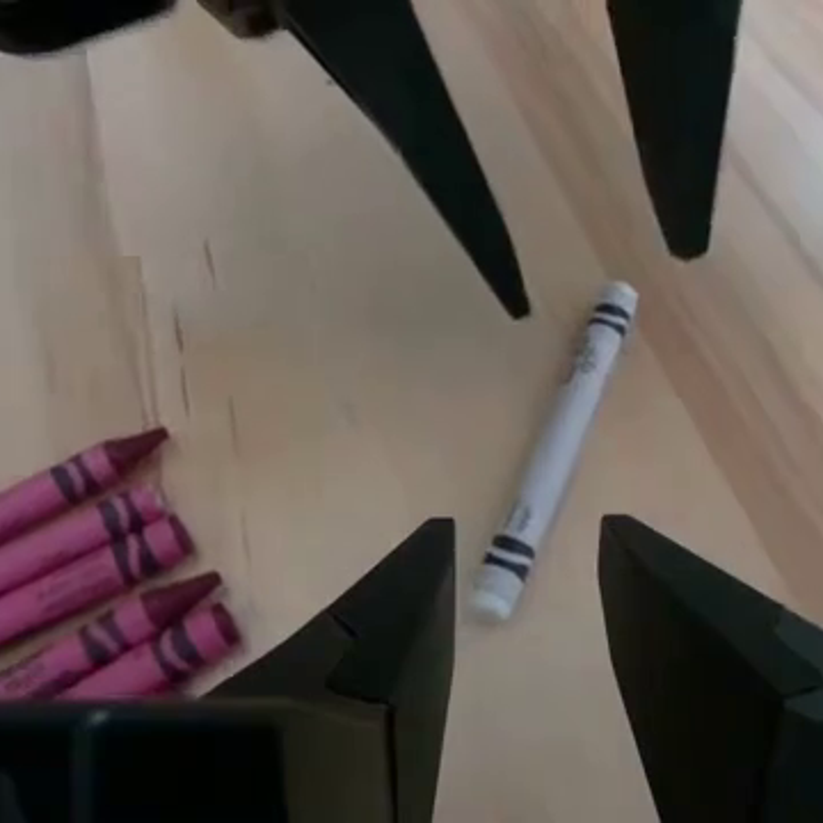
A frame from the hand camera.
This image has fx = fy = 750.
Q: what sideways direction should the magenta crayon at (200,641) move in to be centred in the image horizontally?
A: right
Q: Based on this camera view, which vertical direction (down or up) increases the gripper's clearance from the magenta crayon at (200,641)?
A: up
